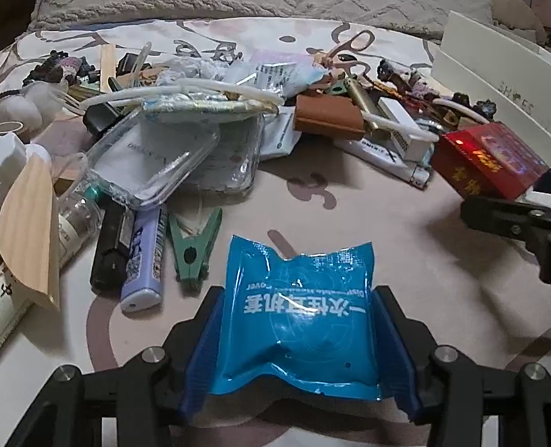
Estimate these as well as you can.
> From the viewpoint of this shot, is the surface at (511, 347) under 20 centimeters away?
Yes.
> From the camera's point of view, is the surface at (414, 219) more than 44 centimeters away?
No.
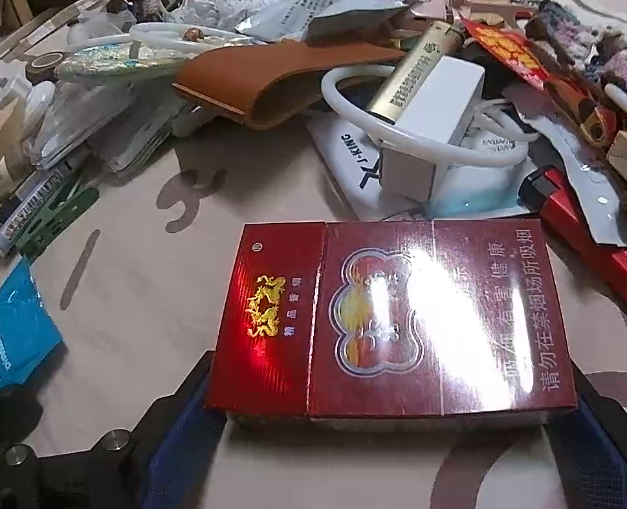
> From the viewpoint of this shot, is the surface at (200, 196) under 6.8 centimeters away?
No.
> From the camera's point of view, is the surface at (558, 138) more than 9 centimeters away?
Yes.
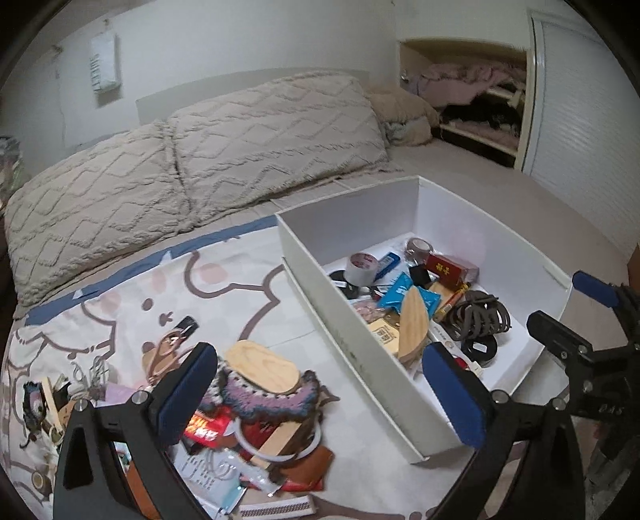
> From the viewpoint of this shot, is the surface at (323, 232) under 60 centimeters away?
Yes.
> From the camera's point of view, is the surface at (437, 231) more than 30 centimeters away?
Yes.
